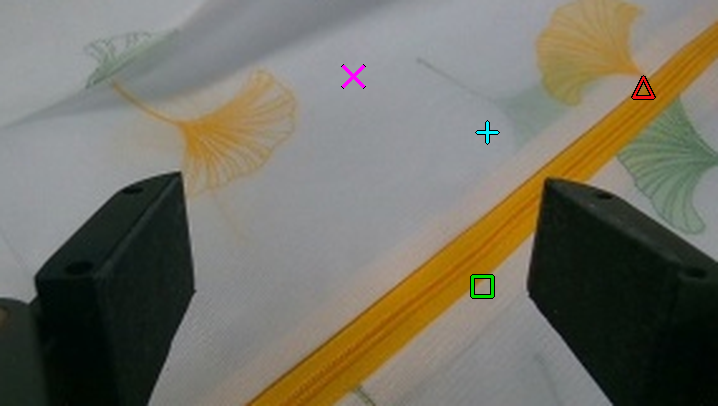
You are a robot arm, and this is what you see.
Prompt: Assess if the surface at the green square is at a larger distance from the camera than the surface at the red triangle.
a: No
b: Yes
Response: a

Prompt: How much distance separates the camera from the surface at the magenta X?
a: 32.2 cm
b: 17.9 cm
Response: b

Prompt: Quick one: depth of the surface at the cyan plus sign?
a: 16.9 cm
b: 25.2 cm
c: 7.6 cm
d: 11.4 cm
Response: a

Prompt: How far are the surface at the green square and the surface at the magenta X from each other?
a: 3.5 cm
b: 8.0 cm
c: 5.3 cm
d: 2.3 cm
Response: b

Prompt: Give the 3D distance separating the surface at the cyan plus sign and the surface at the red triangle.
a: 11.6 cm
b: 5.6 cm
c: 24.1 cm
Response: b

